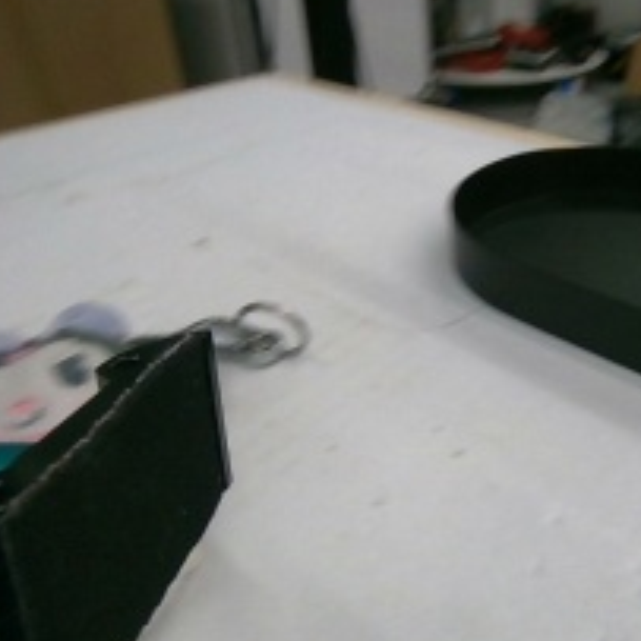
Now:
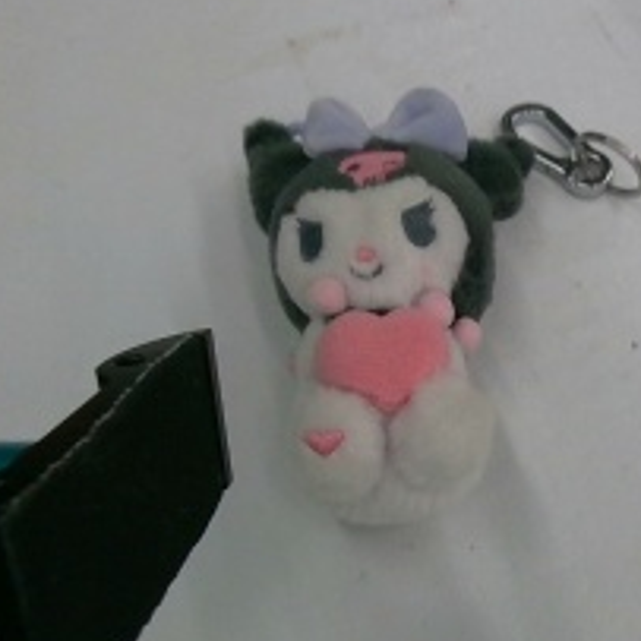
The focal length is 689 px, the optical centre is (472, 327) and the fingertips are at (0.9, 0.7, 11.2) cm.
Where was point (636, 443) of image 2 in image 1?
[348, 515]
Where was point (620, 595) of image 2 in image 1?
[363, 636]
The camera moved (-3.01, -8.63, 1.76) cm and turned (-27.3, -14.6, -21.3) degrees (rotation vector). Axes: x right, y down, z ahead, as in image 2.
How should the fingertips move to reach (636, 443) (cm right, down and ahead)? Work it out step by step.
Same point in image 1: (348, 515)
Lens distortion: small
Without the rotation = (348, 515) rotated by (27.3, 14.6, 21.3) degrees = (527, 161)
Parallax in y = 161 - 443 = -282 px
Pixels from centre = 161 - 327 = -166 px
Depth = (focal length * move down - pixels from centre * move ahead) / parallax = (689 * (-8.63) - (-166) * 1.76) / (-282) = (-5946.07 - (-292.16)) / (-282) = -5653.91 / (-282) = 20.0 cm
Right of the camera = (x - centre x) * depth / focal length = (636 - 472) * 20.0 / 689 = 4.8 cm
Down from the camera = (y - centre y) * depth / focal length = (443 - 327) * 20.0 / 689 = 3.4 cm
From the fingertips = (right, down, depth) - fingertips = (4.8, 3.4, 20.0) - (0.9, 0.7, 11.2) = (3.9, 2.7, 8.8) cm
Between the fingers? no
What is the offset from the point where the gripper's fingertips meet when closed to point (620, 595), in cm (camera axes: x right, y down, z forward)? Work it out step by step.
Same point in image 1: (363, 636)
Lens distortion: small
Without the rotation = (363, 636) rotated by (27.3, 14.6, 21.3) degrees = (504, 270)
Parallax in y = 270 - 595 = -325 px
Pixels from centre = 270 - 327 = -57 px
Depth = (focal length * move down - pixels from centre * move ahead) / parallax = (689 * (-8.63) - (-57) * 1.76) / (-325) = (-5946.07 - (-100.32)) / (-325) = -5845.75 / (-325) = 18.0 cm
Right of the camera = (x - centre x) * depth / focal length = (620 - 472) * 18.0 / 689 = 3.9 cm
Down from the camera = (y - centre y) * depth / focal length = (595 - 327) * 18.0 / 689 = 7.0 cm
From the fingertips = (right, down, depth) - fingertips = (3.9, 7.0, 18.0) - (0.9, 0.7, 11.2) = (3.0, 6.3, 6.8) cm
Between the fingers? no
